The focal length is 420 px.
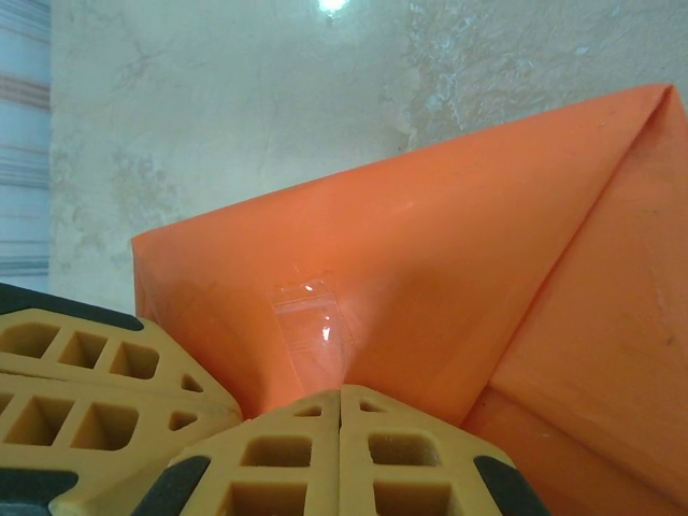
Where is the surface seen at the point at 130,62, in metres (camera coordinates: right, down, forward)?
(-0.210, -0.192, 0.418)

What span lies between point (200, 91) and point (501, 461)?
368mm

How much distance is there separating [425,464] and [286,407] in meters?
0.027

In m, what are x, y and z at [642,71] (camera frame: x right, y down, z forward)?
(0.132, -0.081, 0.185)

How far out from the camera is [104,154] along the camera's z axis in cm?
44.9

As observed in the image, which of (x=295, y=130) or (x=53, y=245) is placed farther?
(x=53, y=245)

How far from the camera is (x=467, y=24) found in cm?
22.8

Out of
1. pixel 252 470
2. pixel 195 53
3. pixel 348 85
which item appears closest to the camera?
pixel 252 470

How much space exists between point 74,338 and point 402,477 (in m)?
0.084

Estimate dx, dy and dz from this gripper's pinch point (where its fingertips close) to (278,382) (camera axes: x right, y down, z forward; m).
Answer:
(-0.016, -0.002, 0.012)

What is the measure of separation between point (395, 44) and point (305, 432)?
242 millimetres

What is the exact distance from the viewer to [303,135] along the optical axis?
0.294m

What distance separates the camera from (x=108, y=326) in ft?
0.350

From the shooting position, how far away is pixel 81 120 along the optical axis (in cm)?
47.8

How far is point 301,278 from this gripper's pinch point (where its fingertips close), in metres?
0.031

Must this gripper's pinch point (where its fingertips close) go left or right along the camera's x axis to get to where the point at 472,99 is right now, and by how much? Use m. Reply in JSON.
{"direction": "right", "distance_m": 0.070}

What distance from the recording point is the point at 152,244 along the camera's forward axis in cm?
12.9

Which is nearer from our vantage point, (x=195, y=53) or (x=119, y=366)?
(x=119, y=366)

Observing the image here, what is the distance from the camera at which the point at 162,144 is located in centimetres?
38.8

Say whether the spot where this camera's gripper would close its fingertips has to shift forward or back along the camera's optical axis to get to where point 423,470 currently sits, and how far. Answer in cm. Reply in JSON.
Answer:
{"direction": "back", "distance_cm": 3.3}

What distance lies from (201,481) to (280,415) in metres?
0.021

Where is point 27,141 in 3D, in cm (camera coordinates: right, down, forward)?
(-40.6, -14.7, 54.2)

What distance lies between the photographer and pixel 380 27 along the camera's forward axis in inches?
10.17

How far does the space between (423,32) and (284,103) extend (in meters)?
0.108

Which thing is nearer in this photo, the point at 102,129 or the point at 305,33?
the point at 305,33

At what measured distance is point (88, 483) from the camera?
0.075 m

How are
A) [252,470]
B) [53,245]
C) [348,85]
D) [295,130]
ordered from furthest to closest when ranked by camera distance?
[53,245]
[295,130]
[348,85]
[252,470]
